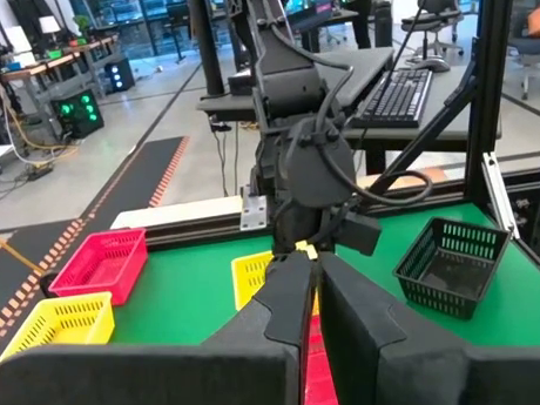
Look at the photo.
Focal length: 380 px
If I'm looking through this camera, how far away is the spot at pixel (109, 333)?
Around 55.6 centimetres.
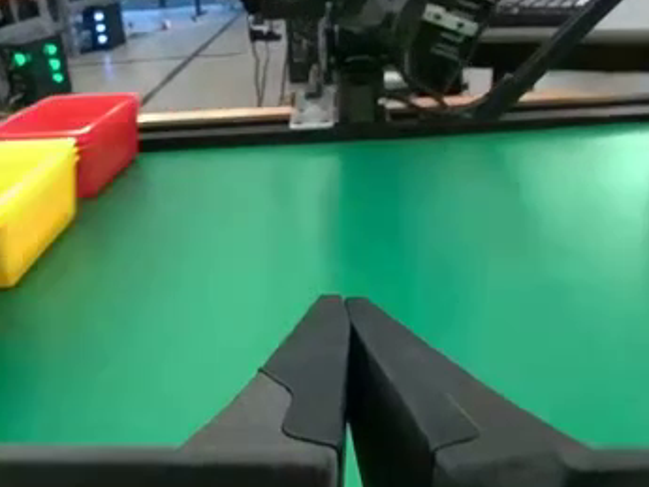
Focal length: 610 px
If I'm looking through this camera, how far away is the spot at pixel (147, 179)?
Around 63.0 centimetres.
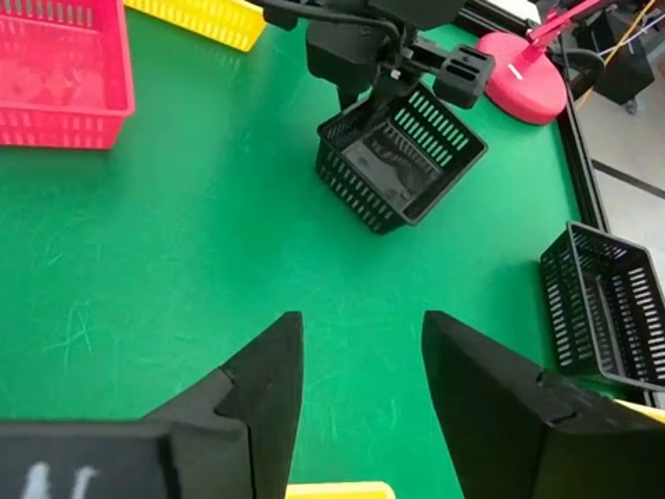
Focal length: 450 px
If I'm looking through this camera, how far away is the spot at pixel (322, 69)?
Around 32.1 centimetres.
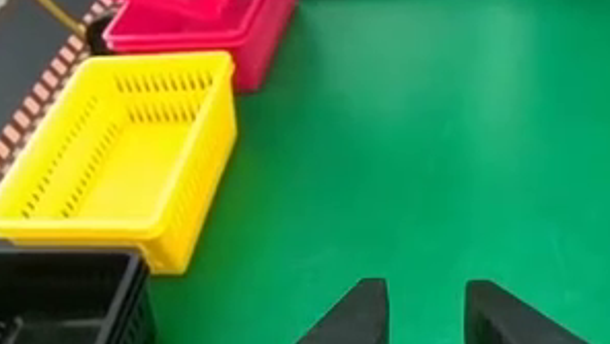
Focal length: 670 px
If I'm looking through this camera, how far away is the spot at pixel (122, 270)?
Around 35.9 centimetres.
